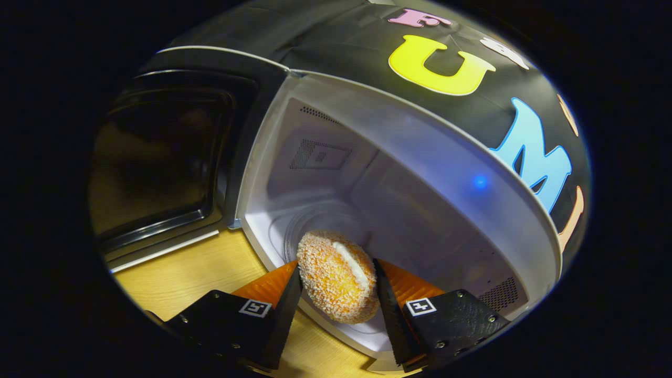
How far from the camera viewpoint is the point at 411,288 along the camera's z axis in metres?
0.083

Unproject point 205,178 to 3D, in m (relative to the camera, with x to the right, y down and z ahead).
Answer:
(-0.132, -0.017, 0.130)

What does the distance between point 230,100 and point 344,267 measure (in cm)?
16.8

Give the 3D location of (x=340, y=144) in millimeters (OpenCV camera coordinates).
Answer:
(6, -85, 246)

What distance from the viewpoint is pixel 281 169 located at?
18.9 cm

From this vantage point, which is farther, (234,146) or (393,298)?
(234,146)

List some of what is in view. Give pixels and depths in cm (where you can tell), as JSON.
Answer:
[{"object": "round turntable", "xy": [315, 217], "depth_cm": 25.4}, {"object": "white microwave", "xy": [430, 158], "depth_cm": 6.7}, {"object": "dark-windowed door", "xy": [163, 158]}, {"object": "food", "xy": [336, 285], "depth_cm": 10.0}]

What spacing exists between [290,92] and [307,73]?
0.081 ft

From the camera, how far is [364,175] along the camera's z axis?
336 millimetres

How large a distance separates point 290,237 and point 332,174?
145mm

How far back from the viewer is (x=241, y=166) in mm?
153

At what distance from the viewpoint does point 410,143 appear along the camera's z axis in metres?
0.071

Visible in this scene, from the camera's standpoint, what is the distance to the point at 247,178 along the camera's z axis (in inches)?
6.52

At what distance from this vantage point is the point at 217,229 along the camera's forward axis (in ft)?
0.590

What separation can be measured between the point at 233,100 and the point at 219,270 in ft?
0.691

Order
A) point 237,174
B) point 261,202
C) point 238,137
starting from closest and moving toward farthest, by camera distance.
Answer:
point 238,137
point 237,174
point 261,202

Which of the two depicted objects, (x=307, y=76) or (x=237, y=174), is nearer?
(x=307, y=76)

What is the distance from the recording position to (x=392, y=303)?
73 millimetres
